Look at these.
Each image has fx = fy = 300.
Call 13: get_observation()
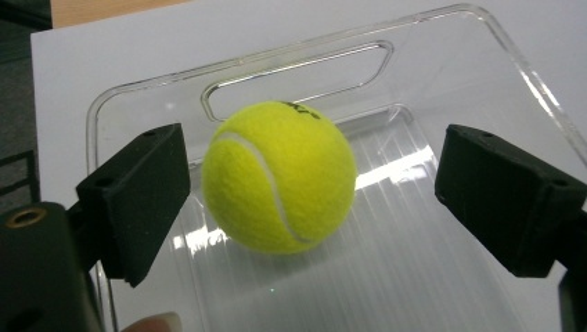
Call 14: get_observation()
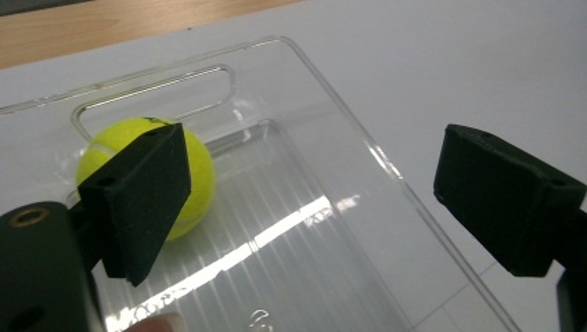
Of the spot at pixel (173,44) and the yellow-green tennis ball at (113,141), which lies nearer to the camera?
The yellow-green tennis ball at (113,141).
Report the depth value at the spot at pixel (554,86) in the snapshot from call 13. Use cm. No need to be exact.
Roughly 20 cm.
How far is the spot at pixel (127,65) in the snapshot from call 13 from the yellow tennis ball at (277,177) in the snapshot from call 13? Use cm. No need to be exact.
Roughly 16 cm.
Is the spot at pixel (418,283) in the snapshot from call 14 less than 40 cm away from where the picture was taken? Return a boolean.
True
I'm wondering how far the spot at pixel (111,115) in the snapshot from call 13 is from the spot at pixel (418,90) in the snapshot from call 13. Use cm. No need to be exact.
Roughly 17 cm.
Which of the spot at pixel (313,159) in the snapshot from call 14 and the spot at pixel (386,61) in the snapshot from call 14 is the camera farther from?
The spot at pixel (386,61) in the snapshot from call 14.
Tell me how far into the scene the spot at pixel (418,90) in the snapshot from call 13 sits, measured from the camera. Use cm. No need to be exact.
Roughly 19 cm.
